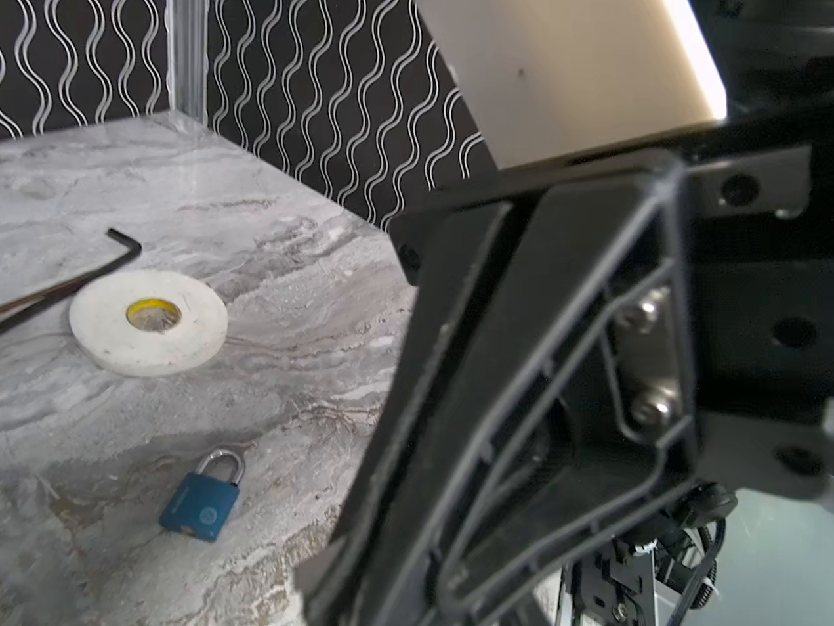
1. The left gripper takes the blue padlock and the right gripper takes the white tape roll, both held across their width. Which gripper is closed further, left arm or right arm?
left arm
2. Suppose two copies of the white tape roll slid sideways at the same speed in opposite directions. Which way, left or right, is the one that exits the photo last going?
right
3. Is this statement false or true: the white tape roll is smaller than the blue padlock in real life?
false
4. Suppose someone pokes the white tape roll so it slides right in the picture; does it go away from the centre or toward the centre of the frame?
toward the centre
5. Would someone who claims the blue padlock lies left of the image centre be mistaken?
no
